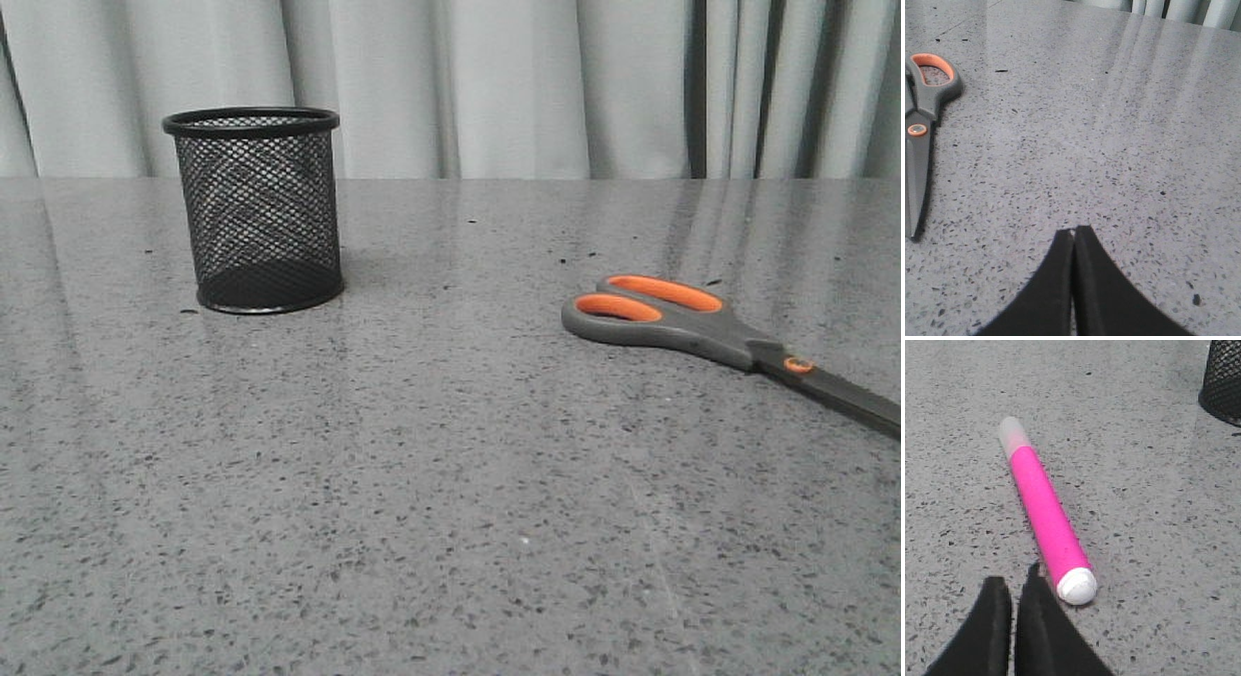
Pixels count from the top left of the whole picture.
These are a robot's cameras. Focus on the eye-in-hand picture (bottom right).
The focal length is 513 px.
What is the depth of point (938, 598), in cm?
19.5
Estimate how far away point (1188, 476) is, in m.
0.260
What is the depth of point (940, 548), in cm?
21.8
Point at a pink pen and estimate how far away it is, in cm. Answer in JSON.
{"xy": [1045, 511], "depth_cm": 21.4}
